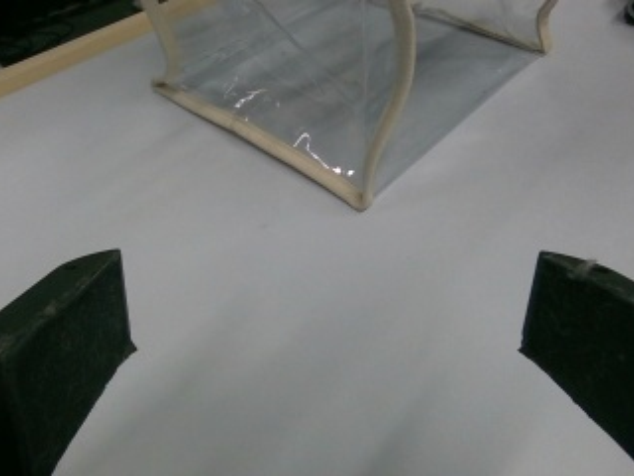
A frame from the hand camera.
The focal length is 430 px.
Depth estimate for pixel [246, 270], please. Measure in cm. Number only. 22.5
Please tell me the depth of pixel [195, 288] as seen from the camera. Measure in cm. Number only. 21.7
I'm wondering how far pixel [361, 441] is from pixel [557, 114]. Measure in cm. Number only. 26.9
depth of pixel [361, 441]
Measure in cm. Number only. 17.3
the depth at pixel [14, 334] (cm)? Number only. 5.7
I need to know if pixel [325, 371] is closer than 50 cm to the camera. yes
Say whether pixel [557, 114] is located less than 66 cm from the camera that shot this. yes
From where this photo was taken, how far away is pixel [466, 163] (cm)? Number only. 28.2
